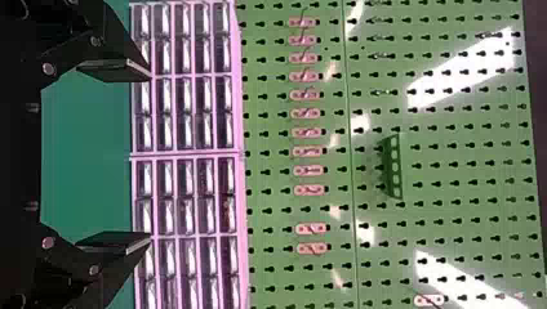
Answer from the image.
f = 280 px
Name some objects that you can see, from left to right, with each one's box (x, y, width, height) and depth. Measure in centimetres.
1. pink storage rack: [130, 1, 119, 308]; 56.9 cm
2. green pegboard: [237, 0, 310, 309]; 69.8 cm
3. pink plastic bracket: [288, 17, 29, 11]; 74.5 cm
4. pink plastic bracket: [289, 35, 28, 11]; 74.2 cm
5. pink plastic bracket: [289, 52, 30, 12]; 73.9 cm
6. pink plastic bracket: [289, 70, 31, 12]; 73.6 cm
7. pink plastic bracket: [289, 89, 32, 13]; 73.4 cm
8. pink plastic bracket: [290, 108, 31, 12]; 73.1 cm
9. pink plastic bracket: [292, 127, 31, 12]; 72.8 cm
10. pink plastic bracket: [293, 165, 31, 11]; 72.2 cm
11. pink plastic bracket: [293, 145, 31, 12]; 72.4 cm
12. pink plastic bracket: [294, 184, 32, 12]; 72.0 cm
13. pink plastic bracket: [295, 223, 33, 13]; 71.5 cm
14. pink plastic bracket: [297, 242, 31, 13]; 71.3 cm

